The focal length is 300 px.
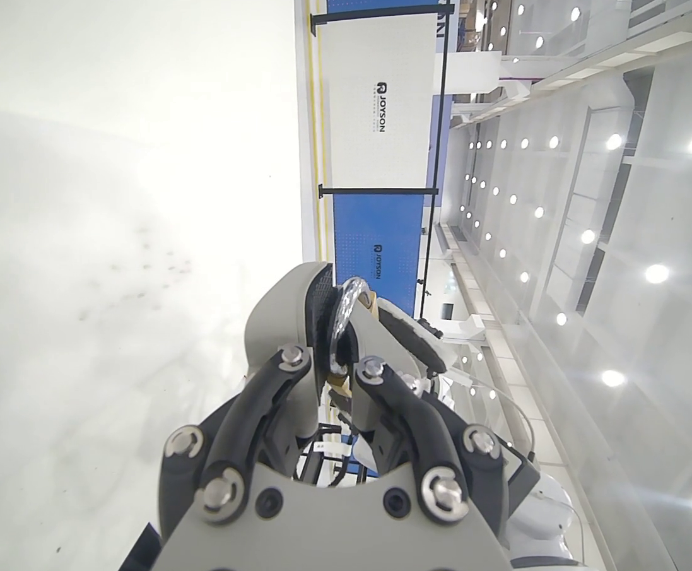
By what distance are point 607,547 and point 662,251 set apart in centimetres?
732.8

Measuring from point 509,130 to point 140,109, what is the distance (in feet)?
48.167

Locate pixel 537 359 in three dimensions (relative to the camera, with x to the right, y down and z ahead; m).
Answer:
(6.393, 2.478, 9.892)

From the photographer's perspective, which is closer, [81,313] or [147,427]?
[81,313]

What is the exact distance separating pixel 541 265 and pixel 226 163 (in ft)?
39.799

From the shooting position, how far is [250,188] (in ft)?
1.427

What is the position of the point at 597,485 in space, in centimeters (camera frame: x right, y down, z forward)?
(645.9, 512.4, 716.8)

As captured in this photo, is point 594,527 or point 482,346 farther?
point 482,346

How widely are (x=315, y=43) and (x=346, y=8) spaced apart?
357mm

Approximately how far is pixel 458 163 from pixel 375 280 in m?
10.730

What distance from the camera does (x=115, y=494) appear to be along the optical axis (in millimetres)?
242

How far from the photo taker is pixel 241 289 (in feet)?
1.436

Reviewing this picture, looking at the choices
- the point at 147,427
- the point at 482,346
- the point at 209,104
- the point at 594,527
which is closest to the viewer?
the point at 147,427

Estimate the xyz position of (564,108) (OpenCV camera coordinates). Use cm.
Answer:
(721.8, -586.6, 978.2)

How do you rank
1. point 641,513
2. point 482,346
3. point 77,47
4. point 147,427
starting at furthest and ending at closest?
point 482,346
point 641,513
point 147,427
point 77,47

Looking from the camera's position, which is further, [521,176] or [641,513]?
[521,176]

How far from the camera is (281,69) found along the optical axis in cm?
49.6

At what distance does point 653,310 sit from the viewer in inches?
280.57

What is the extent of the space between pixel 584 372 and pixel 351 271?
910.2 cm

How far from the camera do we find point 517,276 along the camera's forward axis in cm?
1115.9

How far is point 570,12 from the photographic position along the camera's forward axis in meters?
8.026

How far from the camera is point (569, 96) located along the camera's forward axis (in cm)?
956.9

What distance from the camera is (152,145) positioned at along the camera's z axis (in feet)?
0.822
